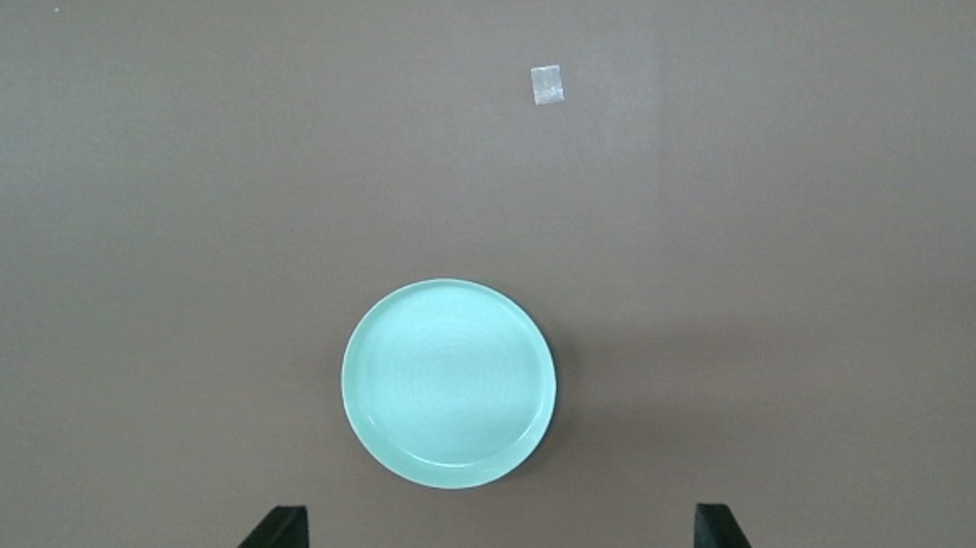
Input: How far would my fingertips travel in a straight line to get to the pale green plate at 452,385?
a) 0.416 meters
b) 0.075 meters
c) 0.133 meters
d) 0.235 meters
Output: a
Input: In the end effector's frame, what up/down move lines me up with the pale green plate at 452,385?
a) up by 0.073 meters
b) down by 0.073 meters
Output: b
